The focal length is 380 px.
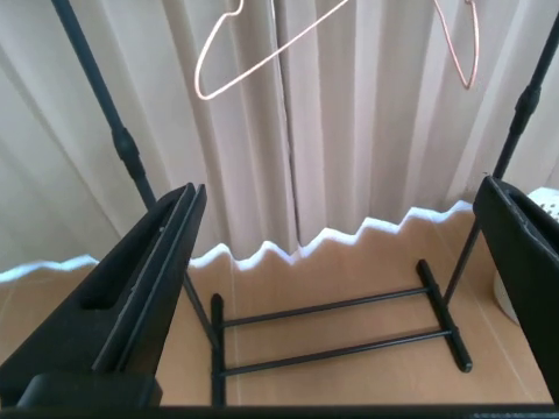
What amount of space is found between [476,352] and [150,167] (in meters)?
1.16

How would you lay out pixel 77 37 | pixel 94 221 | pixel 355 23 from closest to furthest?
pixel 77 37
pixel 355 23
pixel 94 221

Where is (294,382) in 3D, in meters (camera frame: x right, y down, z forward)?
(0.046, 0.530, 1.166)

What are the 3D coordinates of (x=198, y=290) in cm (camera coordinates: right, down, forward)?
(-29.4, 29.7, 143.2)

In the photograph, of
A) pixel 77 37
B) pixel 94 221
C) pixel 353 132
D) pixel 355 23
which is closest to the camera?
pixel 77 37

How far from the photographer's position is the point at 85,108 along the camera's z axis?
1019 millimetres

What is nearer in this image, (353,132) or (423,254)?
(353,132)

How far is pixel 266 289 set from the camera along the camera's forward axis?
1409mm

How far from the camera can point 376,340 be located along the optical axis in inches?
48.40

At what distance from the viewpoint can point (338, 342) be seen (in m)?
1.24

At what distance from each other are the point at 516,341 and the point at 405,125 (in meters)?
0.79

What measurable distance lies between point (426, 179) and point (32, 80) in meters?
1.25

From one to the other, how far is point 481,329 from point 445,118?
0.71 metres

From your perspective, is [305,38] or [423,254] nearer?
[305,38]

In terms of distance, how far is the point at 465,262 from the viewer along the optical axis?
103.7cm

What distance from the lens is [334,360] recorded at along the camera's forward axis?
1.20 metres

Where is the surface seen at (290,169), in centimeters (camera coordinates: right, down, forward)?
(3.7, -12.7, 120.4)

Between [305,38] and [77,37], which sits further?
[305,38]

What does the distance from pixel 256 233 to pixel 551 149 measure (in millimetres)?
1168

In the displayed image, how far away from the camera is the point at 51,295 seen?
145.6 cm

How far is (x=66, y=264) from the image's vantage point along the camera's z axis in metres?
1.52

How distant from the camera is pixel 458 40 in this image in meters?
1.00

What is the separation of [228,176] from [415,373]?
83.9cm
